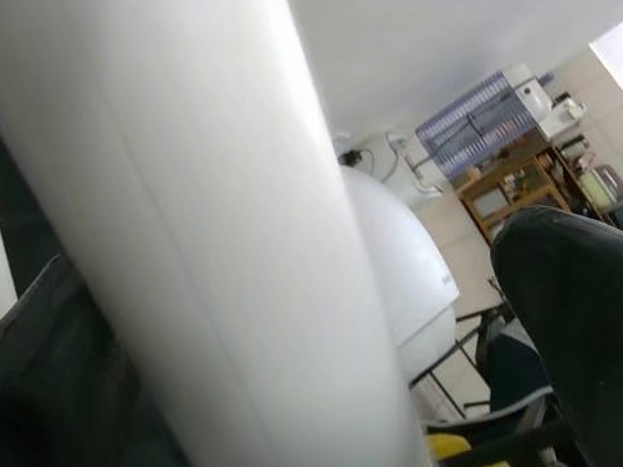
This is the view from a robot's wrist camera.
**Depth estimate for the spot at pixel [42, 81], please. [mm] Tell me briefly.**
Around 63 mm.

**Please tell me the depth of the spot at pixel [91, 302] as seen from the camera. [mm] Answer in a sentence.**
Its depth is about 65 mm.

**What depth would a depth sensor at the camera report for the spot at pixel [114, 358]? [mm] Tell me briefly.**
Around 68 mm.

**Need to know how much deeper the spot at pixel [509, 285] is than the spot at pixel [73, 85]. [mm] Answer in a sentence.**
I'd say 34 mm.

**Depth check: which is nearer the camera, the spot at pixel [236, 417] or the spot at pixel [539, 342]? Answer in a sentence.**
The spot at pixel [236, 417] is nearer.

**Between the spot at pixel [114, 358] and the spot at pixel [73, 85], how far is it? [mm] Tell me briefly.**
Approximately 35 mm.

